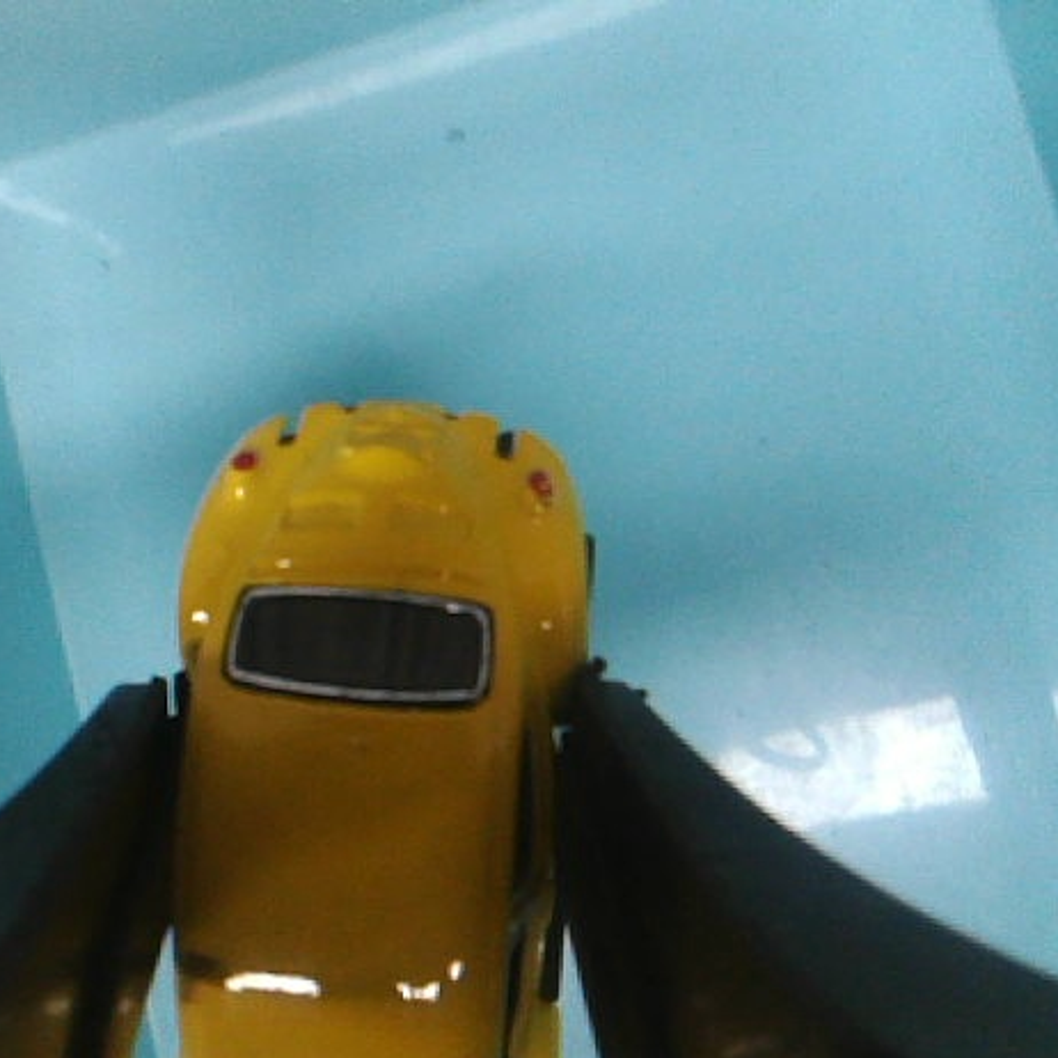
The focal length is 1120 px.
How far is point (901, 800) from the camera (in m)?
0.22
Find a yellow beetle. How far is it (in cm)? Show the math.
Position in the image: (383, 596)
Opposite edges: (186, 749), (552, 755)
Apparent size = sqrt((552 - 186)^2 + (755 - 749)^2) = 366 px
Real size: about 3.8 cm
Distance from the camera = focal length * real size / apparent size = 1120 * 3.8 / 366 = 11.6 cm
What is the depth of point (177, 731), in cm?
11.7
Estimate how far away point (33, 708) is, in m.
0.23
